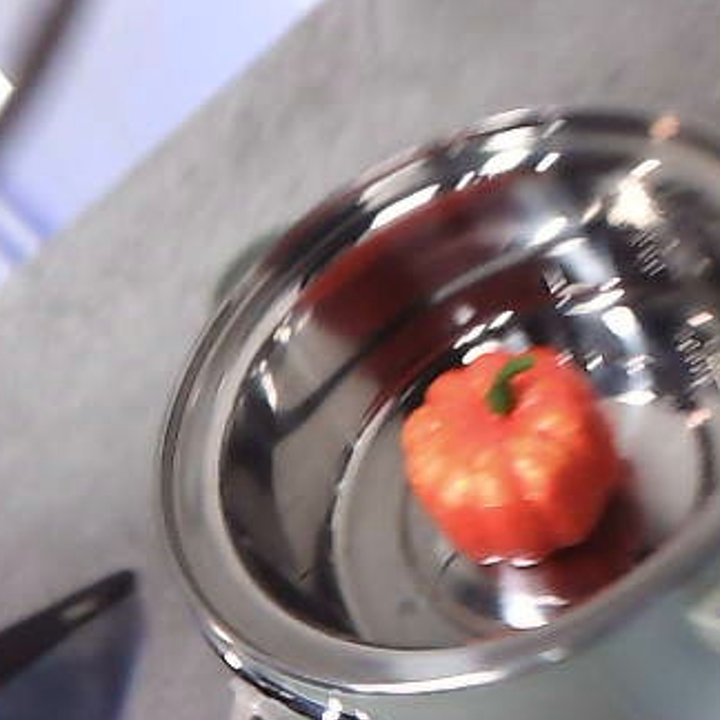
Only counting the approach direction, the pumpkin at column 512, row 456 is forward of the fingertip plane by 20.2 centimetres.
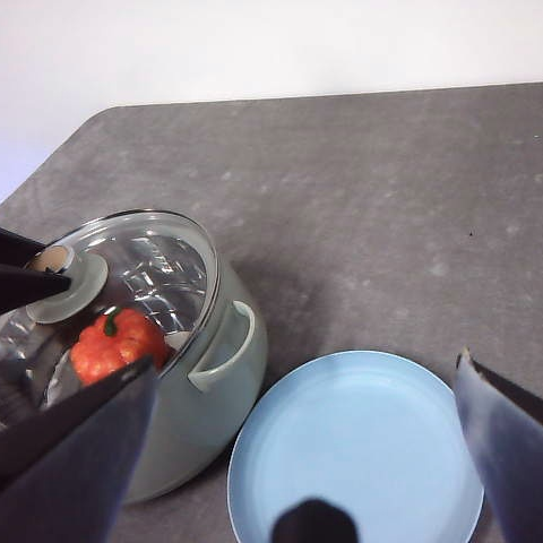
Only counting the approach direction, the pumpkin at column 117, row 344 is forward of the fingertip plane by 27.5 centimetres.
